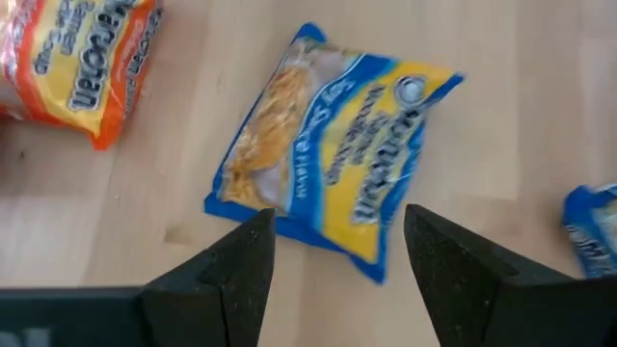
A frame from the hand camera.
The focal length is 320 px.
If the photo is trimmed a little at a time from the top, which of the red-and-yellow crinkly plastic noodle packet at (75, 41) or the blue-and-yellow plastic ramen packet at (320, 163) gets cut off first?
the red-and-yellow crinkly plastic noodle packet
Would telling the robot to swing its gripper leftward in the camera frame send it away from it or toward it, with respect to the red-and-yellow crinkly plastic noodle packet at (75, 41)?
toward it
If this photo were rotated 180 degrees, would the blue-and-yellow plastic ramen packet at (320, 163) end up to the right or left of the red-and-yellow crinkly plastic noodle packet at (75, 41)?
left
